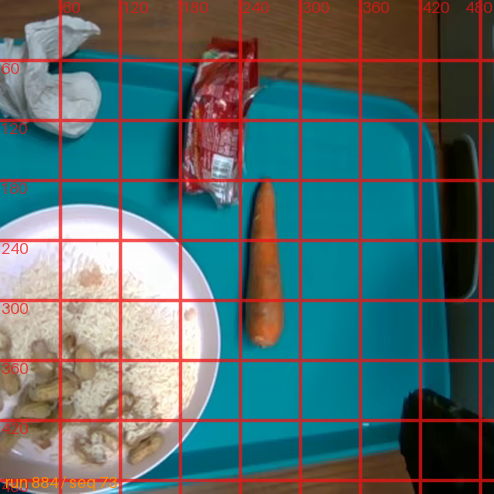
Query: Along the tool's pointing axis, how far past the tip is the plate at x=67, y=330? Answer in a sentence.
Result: Moving straight along its axis, the tool tip reaches the level of the plate at x=67, y=330 after 6.7 in.
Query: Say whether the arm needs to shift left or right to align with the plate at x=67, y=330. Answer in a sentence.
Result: Relative to the end effector, the plate at x=67, y=330 falls on the left.
